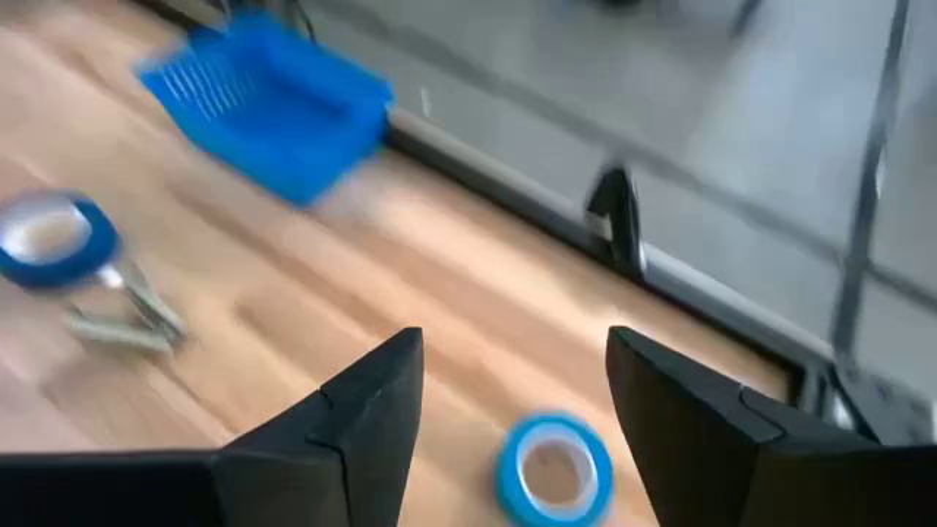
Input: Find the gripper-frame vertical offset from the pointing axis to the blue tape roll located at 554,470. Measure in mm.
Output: 146 mm down
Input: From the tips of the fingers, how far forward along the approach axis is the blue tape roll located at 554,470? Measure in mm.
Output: 111 mm
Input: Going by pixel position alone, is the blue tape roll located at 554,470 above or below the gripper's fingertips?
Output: Below
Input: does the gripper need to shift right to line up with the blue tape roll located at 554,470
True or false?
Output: True
